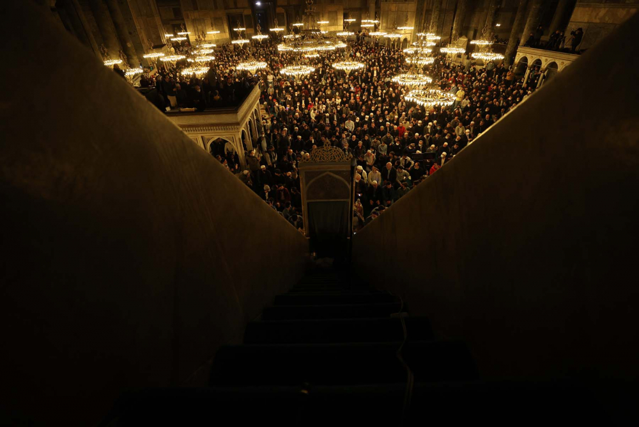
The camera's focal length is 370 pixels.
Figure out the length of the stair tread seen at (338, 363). 3.3 feet
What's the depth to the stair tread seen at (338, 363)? 4.6 feet
